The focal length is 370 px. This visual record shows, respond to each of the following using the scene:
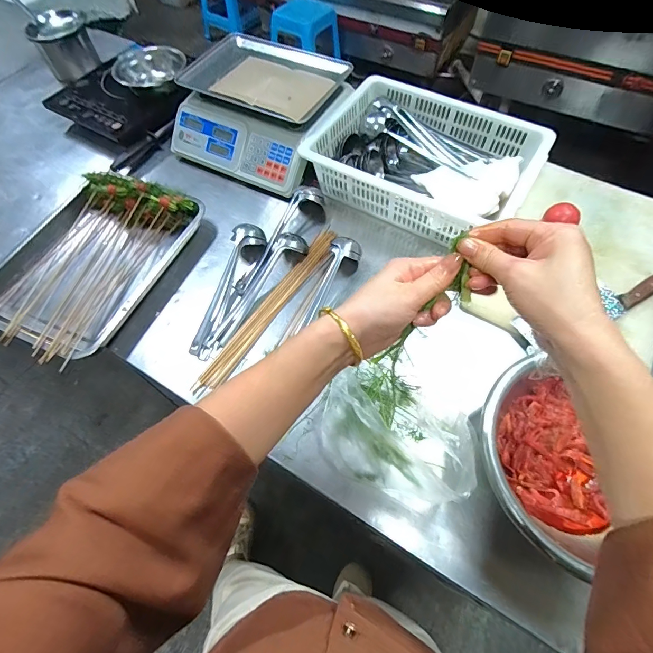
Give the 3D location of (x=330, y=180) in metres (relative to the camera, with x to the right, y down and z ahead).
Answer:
(0.008, -0.302, 0.776)

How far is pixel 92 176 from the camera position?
76.6 cm

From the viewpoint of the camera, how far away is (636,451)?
0.231m

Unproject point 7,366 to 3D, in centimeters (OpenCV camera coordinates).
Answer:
(-122.0, 15.5, 143.4)

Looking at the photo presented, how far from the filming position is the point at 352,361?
0.318m

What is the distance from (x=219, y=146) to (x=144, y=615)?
0.854 meters

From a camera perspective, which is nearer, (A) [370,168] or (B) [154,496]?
(B) [154,496]

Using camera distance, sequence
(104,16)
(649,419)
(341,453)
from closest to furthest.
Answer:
1. (649,419)
2. (341,453)
3. (104,16)

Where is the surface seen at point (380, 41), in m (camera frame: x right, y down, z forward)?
(0.297, -1.580, 2.078)

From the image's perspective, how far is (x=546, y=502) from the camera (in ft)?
1.707

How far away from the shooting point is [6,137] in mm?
946

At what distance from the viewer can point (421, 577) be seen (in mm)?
1109

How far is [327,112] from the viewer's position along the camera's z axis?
0.797 m

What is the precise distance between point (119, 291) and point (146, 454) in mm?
544

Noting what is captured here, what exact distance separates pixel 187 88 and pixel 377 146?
44.6 cm

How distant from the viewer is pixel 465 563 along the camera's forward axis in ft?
1.631

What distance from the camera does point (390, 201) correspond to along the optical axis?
73.7 cm

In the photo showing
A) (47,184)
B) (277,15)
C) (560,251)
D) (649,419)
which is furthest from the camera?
(277,15)

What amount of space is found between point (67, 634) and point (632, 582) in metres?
0.322

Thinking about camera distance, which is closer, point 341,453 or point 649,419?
point 649,419

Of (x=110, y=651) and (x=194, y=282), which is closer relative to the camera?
(x=110, y=651)

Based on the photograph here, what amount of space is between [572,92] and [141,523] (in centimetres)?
212.2

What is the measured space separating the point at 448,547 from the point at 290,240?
561 millimetres
